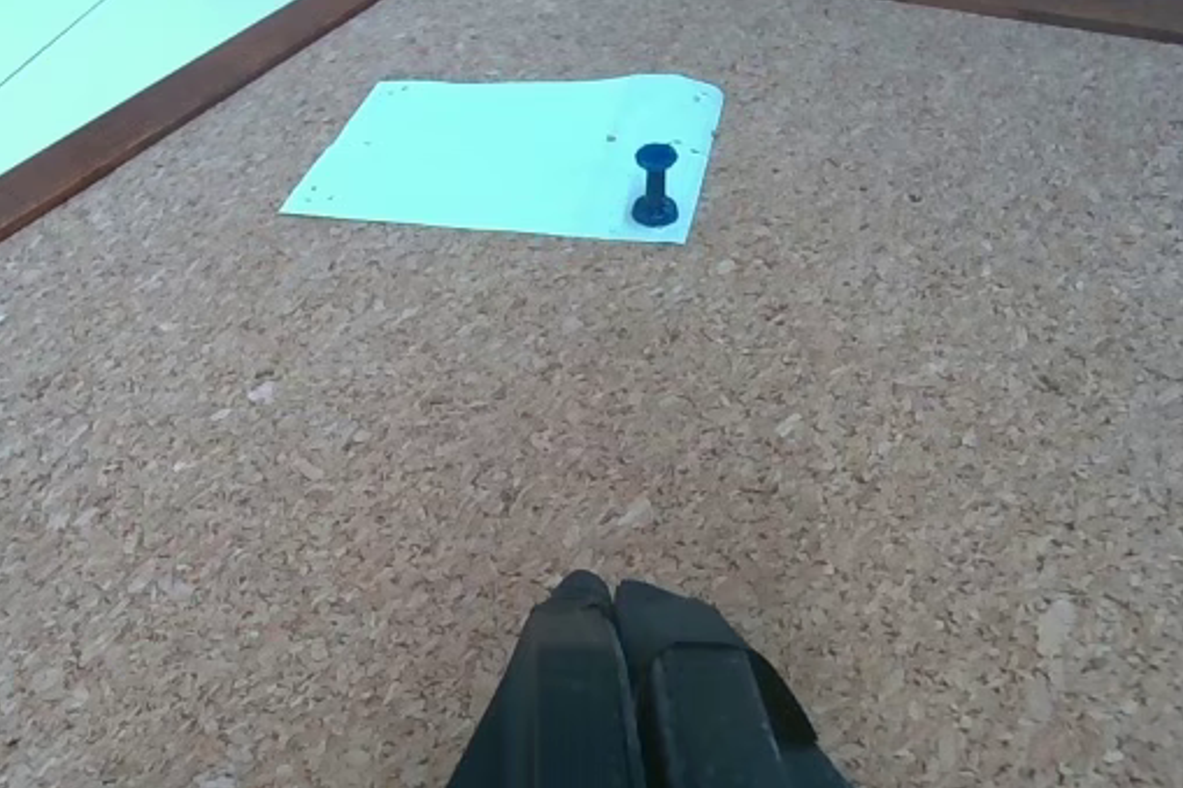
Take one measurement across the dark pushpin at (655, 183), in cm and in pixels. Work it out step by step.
Real span: about 1.3 cm
Edges: (655, 142), (655, 226)
Apparent span = 226 - 142 = 84 px
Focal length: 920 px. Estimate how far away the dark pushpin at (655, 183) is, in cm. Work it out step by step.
Distance from the camera = focal length * real span / apparent span = 920 * 1.3 / 84 = 14.2 cm
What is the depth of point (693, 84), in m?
0.184
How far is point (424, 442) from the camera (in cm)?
12.9
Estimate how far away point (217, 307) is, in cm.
15.4
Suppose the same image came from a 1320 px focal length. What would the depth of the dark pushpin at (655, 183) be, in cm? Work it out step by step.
Distance from the camera = focal length * real span / apparent span = 1320 * 1.3 / 84 = 20.4 cm
